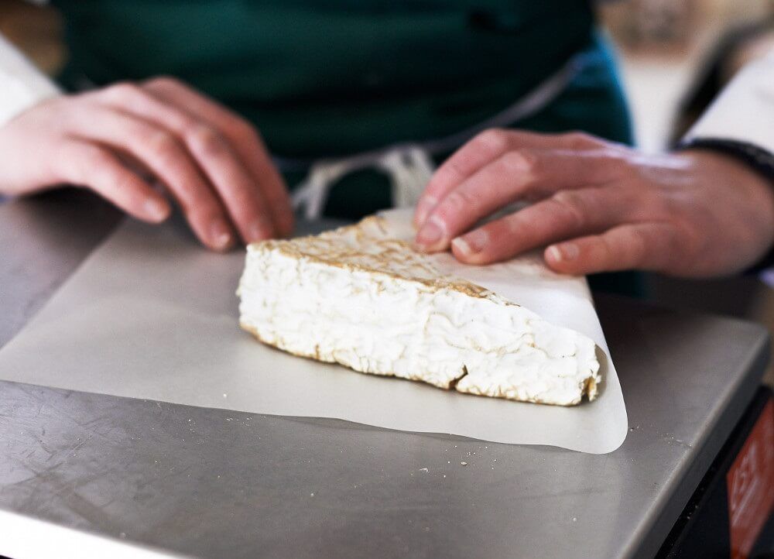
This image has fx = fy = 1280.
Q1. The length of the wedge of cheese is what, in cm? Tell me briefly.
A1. It's 15.5 cm long.

